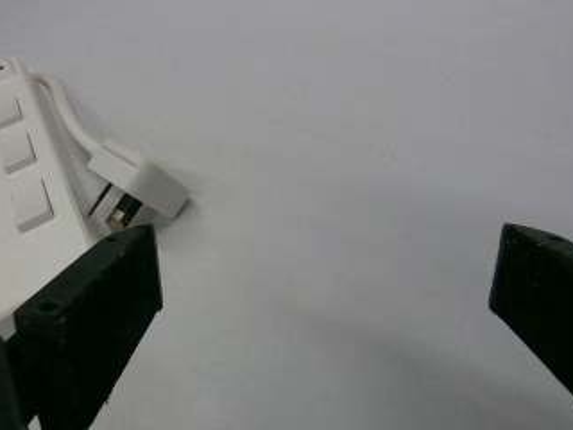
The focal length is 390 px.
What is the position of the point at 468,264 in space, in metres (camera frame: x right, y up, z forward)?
(0.069, -0.019, 0.146)

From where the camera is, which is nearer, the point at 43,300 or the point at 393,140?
the point at 43,300

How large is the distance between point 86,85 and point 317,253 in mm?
222

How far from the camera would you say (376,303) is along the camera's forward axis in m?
0.141

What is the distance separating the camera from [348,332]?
0.444 ft

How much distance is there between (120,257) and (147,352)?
7.8cm

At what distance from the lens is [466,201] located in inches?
6.52

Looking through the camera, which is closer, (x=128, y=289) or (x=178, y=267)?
(x=128, y=289)

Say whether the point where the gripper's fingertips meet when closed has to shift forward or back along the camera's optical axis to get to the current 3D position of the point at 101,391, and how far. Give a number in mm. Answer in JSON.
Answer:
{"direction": "back", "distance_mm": 45}

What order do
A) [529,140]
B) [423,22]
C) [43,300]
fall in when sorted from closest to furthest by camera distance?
[43,300] → [529,140] → [423,22]

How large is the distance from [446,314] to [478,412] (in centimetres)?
3.2

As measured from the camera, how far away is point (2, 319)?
0.129 m

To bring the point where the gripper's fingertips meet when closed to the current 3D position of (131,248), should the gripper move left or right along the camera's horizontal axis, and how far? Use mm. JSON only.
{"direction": "left", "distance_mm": 42}

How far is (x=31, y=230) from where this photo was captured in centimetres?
15.4

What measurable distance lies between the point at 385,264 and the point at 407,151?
6.7cm

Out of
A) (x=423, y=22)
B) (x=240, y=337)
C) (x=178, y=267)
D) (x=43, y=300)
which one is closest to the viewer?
(x=43, y=300)

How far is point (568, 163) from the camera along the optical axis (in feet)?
0.564

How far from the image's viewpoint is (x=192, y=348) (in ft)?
0.456

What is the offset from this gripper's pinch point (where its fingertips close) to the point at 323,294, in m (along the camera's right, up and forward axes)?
(0.004, -0.023, 0.034)

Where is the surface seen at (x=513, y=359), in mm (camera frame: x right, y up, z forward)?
(72, -46, 122)

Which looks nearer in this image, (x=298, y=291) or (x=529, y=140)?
(x=298, y=291)

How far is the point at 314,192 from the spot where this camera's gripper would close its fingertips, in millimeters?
70

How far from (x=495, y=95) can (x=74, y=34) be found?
0.336 m

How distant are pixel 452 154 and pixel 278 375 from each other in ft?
0.421

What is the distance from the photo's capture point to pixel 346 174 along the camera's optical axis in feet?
0.609

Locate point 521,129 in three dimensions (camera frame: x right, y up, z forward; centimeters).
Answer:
(11.6, 4.2, 19.0)

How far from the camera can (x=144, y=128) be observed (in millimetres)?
232
